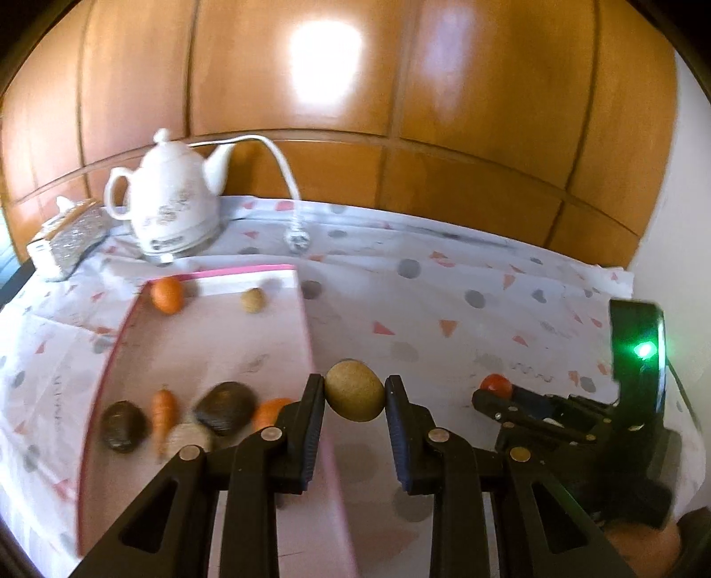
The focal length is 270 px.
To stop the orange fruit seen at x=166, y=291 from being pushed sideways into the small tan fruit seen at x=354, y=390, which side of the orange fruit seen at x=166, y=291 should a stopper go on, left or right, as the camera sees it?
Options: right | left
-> right
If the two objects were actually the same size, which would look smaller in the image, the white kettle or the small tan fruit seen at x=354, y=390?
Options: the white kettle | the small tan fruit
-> the white kettle
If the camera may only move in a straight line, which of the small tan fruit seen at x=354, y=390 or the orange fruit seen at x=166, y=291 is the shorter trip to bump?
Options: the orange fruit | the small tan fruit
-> the small tan fruit
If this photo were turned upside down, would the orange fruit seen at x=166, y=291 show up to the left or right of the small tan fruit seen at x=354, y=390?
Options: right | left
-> right
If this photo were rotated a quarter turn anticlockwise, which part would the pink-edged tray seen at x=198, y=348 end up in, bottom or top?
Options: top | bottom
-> bottom
